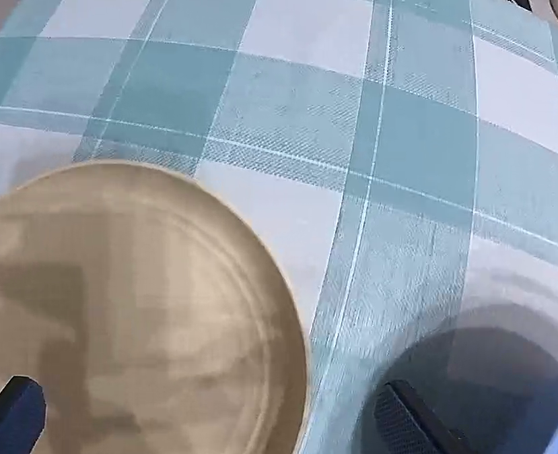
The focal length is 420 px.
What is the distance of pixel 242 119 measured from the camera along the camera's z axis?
0.224 metres

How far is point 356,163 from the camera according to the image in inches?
8.59

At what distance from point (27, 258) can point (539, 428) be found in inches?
11.87

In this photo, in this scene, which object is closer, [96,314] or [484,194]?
[96,314]

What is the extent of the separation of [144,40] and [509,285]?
0.263m

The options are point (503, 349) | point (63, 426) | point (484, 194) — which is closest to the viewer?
point (63, 426)

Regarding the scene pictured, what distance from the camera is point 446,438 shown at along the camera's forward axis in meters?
0.085

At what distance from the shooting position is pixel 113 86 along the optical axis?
0.752ft

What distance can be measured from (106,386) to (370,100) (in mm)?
212

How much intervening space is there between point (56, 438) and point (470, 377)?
218 millimetres

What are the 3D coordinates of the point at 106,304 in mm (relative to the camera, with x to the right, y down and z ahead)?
(-86, 38, 192)

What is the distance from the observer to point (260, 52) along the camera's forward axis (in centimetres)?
23.8

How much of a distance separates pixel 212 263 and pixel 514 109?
8.57 inches

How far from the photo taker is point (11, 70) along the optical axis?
0.235 m

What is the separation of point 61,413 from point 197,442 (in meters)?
0.073

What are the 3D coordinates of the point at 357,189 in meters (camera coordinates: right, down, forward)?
(0.041, -0.020, 0.214)

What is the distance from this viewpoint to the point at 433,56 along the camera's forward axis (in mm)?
243

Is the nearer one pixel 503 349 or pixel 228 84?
pixel 503 349

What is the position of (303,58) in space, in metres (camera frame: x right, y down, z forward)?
(0.018, -0.102, 0.237)

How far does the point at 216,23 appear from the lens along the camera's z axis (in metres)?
0.244

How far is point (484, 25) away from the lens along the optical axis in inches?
10.07

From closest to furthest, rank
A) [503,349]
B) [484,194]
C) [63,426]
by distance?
[63,426] → [503,349] → [484,194]
